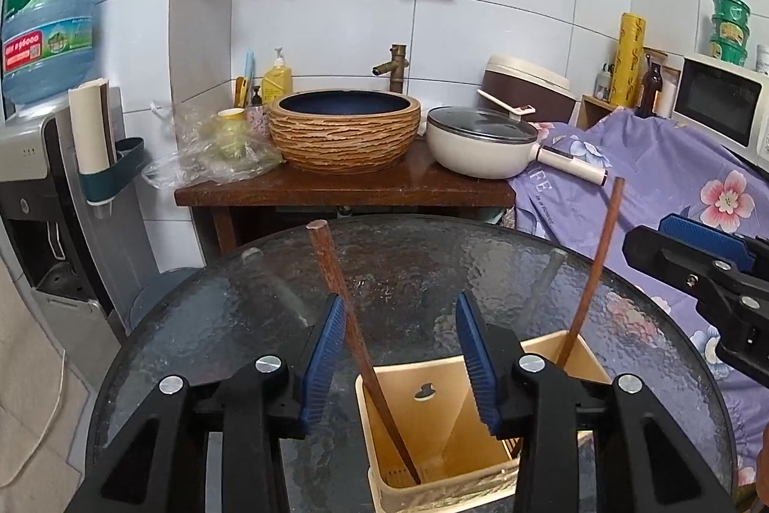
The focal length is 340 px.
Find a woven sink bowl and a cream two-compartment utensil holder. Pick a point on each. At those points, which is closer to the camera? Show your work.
Woven sink bowl: pixel (345, 134), depth ~ 68.2 cm
Cream two-compartment utensil holder: pixel (442, 405), depth ~ 19.6 cm
Depths: 19.6 < 68.2
Answer: cream two-compartment utensil holder
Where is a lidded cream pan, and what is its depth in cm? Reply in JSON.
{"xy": [480, 142], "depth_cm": 71.5}
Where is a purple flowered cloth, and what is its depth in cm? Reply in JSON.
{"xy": [679, 195], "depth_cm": 67.8}
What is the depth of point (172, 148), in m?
0.656
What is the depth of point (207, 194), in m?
0.667
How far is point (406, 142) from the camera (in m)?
0.796
